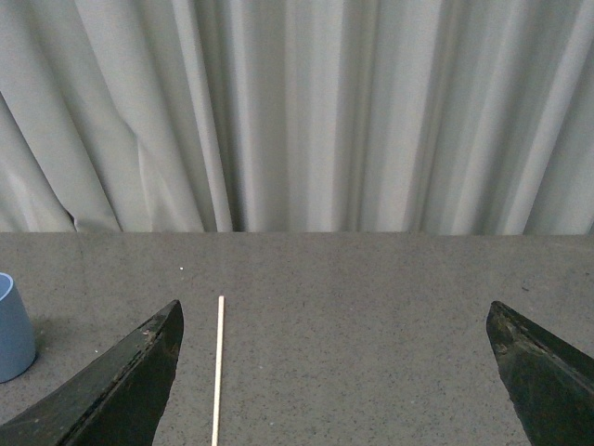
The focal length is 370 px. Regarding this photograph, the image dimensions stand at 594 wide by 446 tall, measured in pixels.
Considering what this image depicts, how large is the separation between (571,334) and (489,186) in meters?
0.298

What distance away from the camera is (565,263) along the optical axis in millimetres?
597

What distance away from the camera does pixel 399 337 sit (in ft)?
1.515

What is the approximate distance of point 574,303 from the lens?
516 millimetres

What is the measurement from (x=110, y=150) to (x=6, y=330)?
343mm

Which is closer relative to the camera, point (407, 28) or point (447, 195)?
point (407, 28)

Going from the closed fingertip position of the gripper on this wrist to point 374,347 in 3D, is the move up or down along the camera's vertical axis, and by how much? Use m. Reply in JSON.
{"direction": "down", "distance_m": 0.124}

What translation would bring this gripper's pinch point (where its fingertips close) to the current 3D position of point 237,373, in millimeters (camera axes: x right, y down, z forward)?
(-76, 143, 316)

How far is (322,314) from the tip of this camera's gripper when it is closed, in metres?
0.408

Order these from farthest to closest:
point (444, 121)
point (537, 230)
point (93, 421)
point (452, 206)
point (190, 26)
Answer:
point (537, 230) → point (452, 206) → point (444, 121) → point (190, 26) → point (93, 421)

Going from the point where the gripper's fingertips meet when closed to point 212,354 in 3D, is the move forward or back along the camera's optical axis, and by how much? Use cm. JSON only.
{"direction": "forward", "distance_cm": 34.0}

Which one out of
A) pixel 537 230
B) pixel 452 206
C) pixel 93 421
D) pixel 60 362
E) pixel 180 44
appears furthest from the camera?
pixel 537 230

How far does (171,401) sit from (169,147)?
0.379 m

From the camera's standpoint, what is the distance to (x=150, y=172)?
2.042ft

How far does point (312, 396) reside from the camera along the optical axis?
0.392 metres

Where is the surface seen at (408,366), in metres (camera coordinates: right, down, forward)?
(0.129, 0.161, 0.425)

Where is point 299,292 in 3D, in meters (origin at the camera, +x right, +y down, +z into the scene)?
(0.003, 0.094, 0.536)

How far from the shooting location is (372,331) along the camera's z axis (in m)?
0.471

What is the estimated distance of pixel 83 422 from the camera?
2.38 inches

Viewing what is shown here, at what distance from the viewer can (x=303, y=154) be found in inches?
25.70

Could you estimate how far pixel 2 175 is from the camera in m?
0.631

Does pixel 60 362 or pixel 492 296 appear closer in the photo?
pixel 60 362

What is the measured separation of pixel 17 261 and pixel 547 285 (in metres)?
0.835

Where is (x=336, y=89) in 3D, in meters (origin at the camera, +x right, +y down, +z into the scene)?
(0.059, -0.208, 0.558)

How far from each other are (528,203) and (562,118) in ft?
0.511

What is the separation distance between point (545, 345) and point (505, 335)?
13 mm
